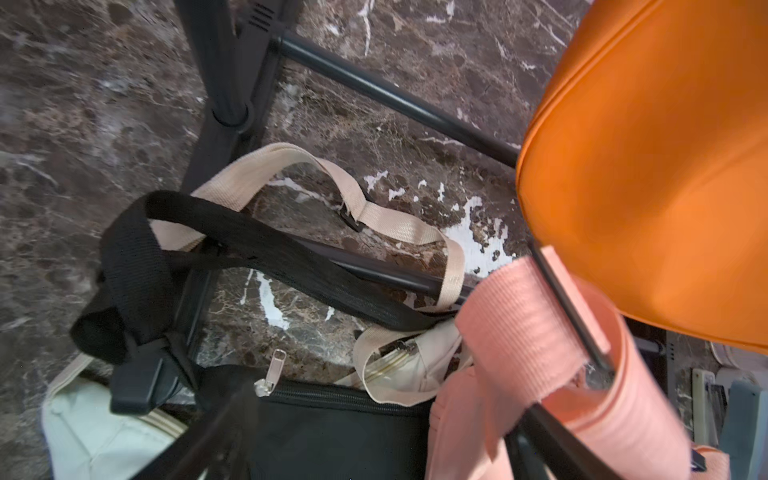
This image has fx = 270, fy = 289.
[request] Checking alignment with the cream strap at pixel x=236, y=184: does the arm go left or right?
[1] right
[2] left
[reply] 2
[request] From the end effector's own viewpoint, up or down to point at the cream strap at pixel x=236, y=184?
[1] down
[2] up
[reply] 2
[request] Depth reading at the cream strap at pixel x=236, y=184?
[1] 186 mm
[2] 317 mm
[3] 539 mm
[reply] 1
